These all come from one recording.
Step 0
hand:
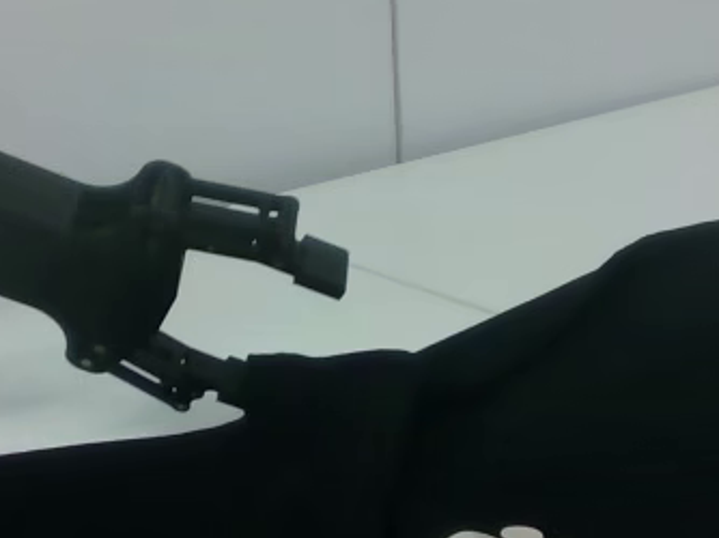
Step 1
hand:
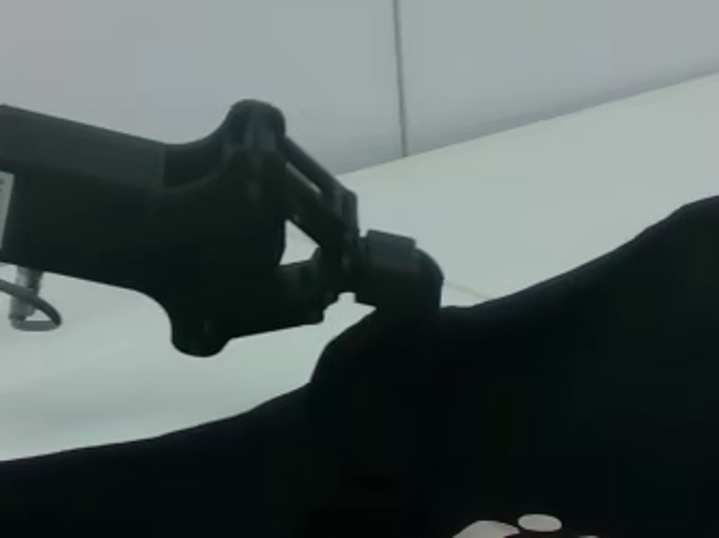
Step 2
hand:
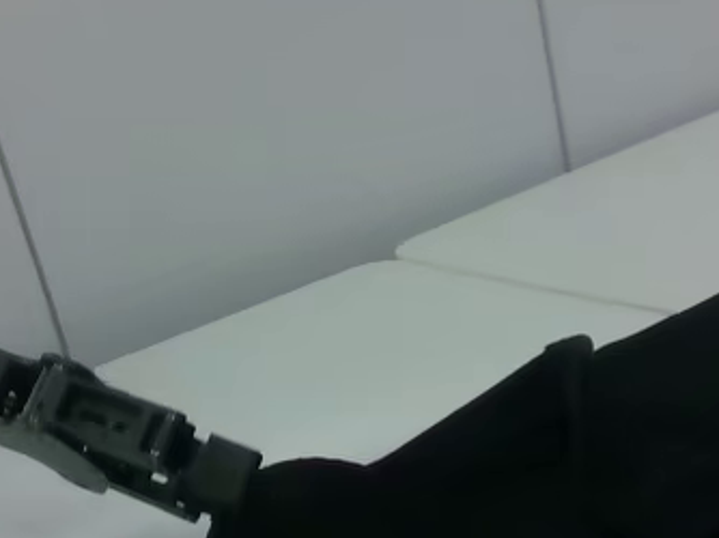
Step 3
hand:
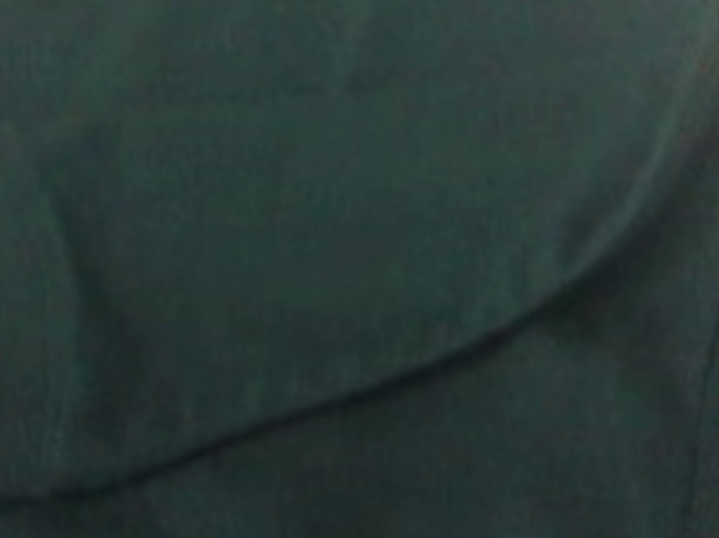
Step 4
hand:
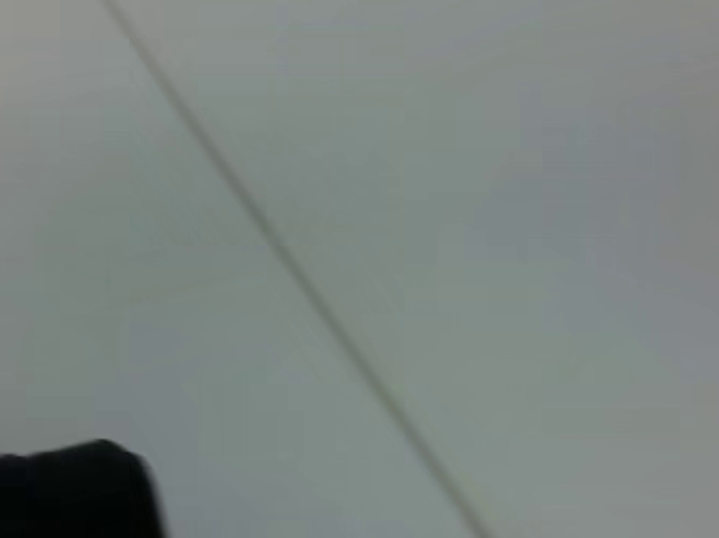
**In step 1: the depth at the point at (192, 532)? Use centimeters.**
42.8

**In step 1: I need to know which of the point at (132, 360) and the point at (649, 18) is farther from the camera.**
point at (649, 18)

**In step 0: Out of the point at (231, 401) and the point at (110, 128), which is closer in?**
point at (231, 401)

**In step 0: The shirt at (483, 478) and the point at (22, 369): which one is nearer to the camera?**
shirt at (483, 478)

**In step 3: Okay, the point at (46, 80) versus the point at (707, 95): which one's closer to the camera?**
point at (707, 95)

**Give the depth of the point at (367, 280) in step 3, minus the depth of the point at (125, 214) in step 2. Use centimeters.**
-56.5

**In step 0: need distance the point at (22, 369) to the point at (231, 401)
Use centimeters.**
14.5

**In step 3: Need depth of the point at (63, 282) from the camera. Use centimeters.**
28.2

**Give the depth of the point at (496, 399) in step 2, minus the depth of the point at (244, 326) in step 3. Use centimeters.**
28.9

